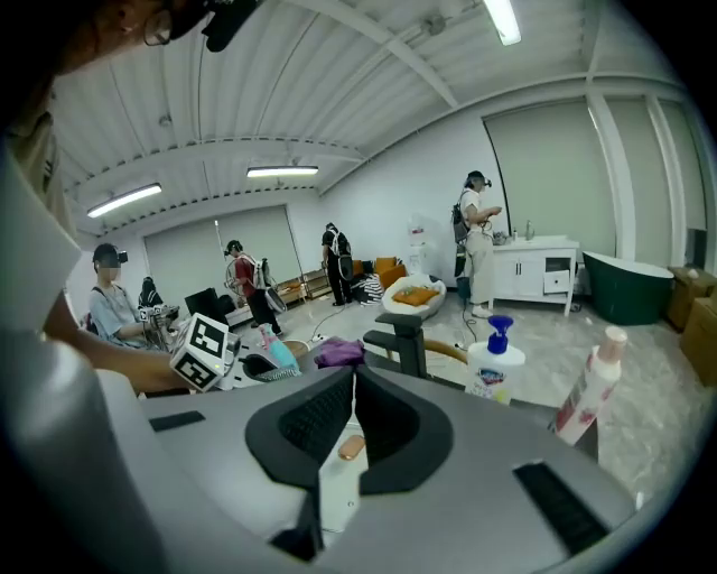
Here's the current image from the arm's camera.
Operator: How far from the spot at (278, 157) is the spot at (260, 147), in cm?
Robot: approximately 63.9 cm
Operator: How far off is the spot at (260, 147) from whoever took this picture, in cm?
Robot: approximately 180.7 cm
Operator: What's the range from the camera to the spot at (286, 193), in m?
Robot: approximately 3.886 m
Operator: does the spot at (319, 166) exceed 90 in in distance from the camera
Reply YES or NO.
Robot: YES
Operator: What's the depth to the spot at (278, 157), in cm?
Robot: approximately 238.7 cm
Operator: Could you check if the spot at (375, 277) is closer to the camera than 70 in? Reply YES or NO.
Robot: NO
